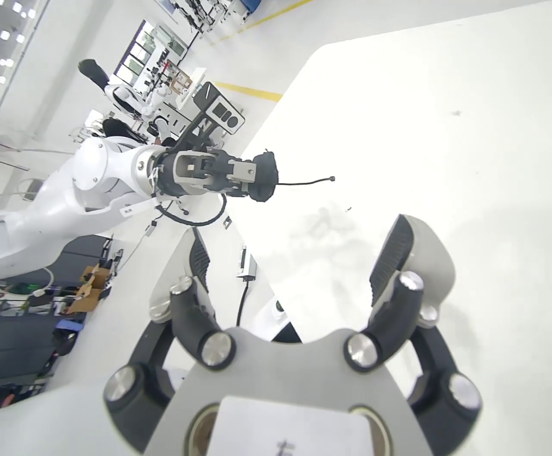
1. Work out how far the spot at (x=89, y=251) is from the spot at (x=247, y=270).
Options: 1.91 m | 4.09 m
4.09 m
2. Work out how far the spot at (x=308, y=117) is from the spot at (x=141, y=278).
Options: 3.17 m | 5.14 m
3.17 m
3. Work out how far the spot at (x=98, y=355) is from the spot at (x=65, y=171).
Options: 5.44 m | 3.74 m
3.74 m
